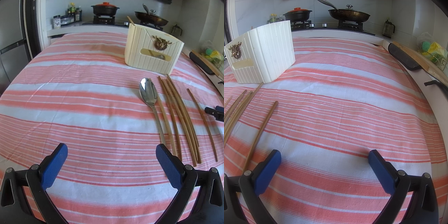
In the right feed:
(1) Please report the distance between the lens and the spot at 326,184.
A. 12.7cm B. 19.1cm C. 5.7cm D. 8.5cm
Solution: D. 8.5cm
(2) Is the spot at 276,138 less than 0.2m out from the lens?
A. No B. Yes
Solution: B. Yes
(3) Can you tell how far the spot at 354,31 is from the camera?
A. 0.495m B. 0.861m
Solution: A. 0.495m
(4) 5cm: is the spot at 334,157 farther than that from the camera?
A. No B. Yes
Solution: B. Yes
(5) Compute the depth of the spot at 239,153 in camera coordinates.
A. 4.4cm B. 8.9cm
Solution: B. 8.9cm
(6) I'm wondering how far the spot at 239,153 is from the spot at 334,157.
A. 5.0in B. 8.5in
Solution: A. 5.0in
